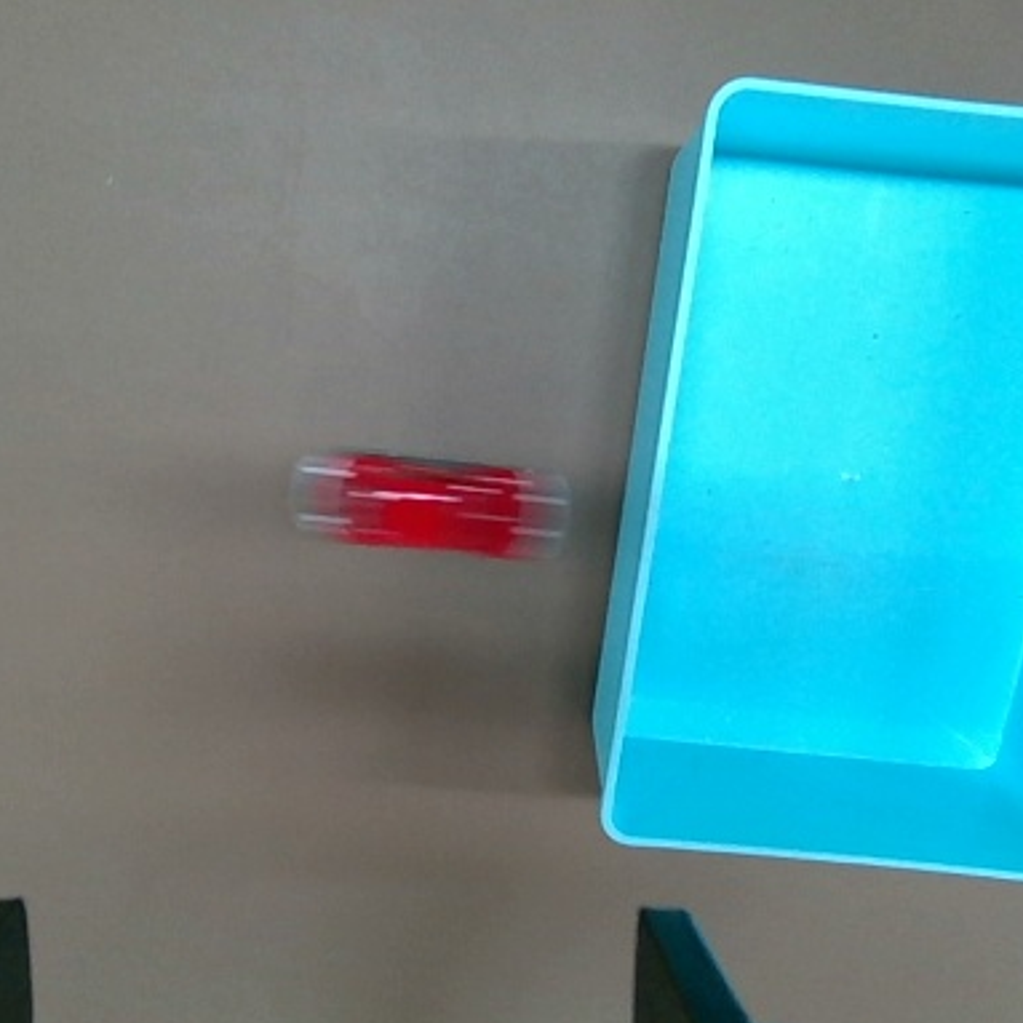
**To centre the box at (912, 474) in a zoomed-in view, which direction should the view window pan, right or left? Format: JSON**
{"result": "right"}

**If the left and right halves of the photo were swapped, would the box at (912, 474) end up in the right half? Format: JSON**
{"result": "no"}

